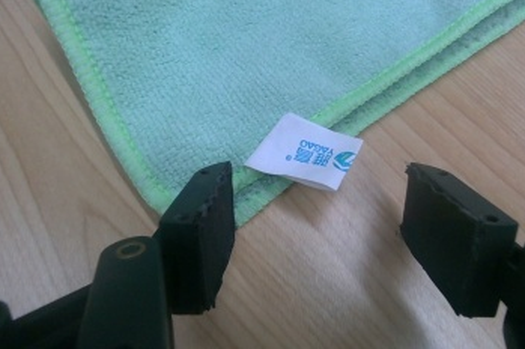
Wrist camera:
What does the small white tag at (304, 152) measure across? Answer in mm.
~19 mm.
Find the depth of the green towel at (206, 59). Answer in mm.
~132 mm.
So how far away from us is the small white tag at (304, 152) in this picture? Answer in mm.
~104 mm.
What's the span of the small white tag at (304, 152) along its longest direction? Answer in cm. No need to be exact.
~3 cm.
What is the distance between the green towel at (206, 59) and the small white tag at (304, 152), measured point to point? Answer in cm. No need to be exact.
~6 cm.
